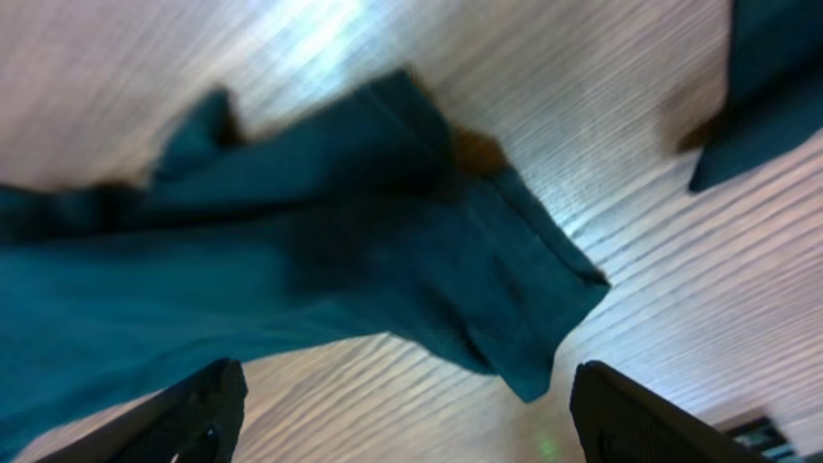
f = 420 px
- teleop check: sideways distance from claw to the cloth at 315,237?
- 1.8 in left
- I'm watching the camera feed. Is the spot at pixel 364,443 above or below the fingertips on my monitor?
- below
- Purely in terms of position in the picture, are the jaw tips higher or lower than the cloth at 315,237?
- lower
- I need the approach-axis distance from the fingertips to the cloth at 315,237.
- 4.4 in
